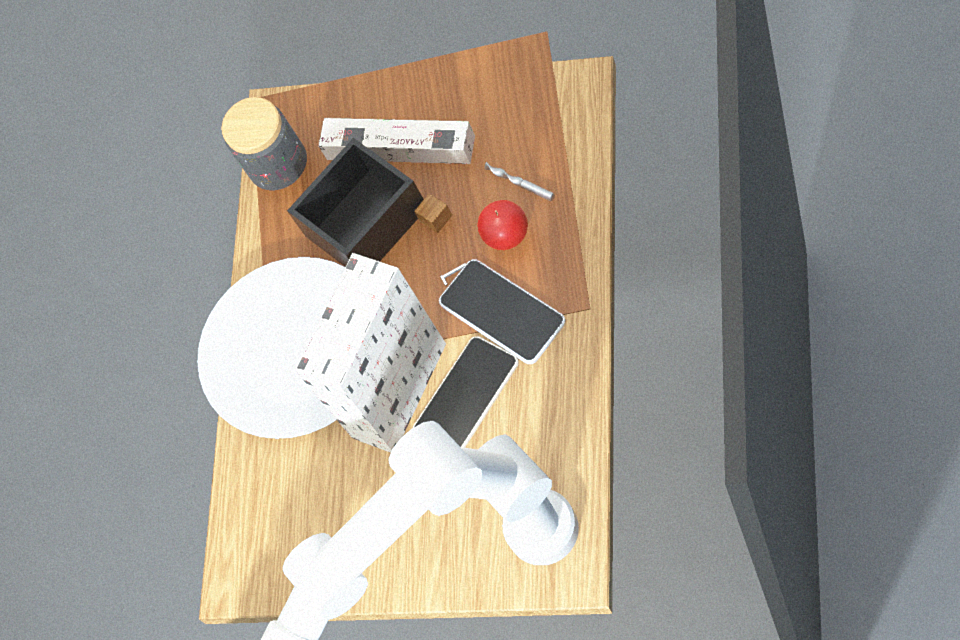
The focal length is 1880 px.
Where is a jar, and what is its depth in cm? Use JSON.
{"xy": [264, 143], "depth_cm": 240.0}
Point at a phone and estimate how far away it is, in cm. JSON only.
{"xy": [470, 389], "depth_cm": 231.5}
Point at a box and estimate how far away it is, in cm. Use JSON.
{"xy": [372, 353], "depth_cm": 215.9}
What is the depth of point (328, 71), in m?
3.361
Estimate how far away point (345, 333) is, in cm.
213.2
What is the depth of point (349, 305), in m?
2.145
